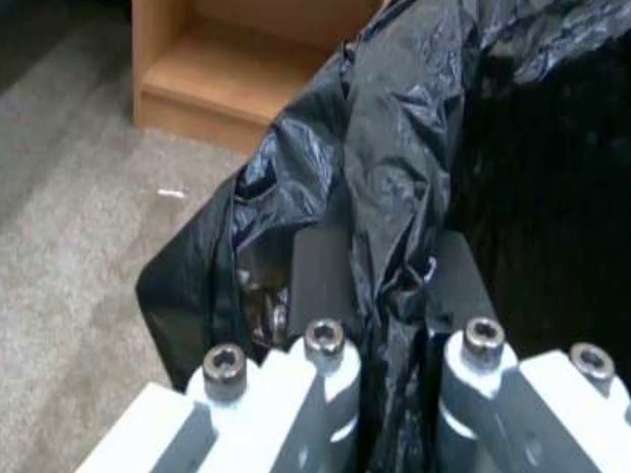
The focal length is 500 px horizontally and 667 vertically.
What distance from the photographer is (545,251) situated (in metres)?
0.204

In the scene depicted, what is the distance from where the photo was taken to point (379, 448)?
0.095 m

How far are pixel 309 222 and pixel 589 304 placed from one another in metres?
0.148

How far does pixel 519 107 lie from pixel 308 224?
0.083m

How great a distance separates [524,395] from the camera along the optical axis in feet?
0.260

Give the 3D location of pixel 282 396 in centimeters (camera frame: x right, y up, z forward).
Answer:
(-0.5, -1.9, 8.0)

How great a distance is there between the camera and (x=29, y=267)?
625mm

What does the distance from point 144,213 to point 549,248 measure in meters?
0.627

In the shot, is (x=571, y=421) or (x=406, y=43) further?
(x=406, y=43)

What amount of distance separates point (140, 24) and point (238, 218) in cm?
73.6

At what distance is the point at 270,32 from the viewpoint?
1.075 m

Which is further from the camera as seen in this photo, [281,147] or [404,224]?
[281,147]

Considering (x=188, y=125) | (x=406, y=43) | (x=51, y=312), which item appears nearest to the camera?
(x=406, y=43)

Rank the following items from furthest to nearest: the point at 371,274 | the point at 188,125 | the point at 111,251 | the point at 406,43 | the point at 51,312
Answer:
the point at 188,125 → the point at 111,251 → the point at 51,312 → the point at 406,43 → the point at 371,274

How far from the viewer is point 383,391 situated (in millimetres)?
95

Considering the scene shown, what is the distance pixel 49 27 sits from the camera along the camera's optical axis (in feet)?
3.384

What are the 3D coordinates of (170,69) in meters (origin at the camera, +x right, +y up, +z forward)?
(-0.252, 0.218, 0.868)

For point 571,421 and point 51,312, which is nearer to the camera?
point 571,421

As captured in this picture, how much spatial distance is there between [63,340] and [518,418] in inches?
23.02

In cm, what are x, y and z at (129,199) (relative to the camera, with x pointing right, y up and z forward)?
(-27.4, 4.2, 74.0)

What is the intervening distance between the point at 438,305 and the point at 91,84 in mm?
955

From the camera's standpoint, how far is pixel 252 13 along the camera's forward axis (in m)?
1.062

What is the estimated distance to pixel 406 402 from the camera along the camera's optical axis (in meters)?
0.096
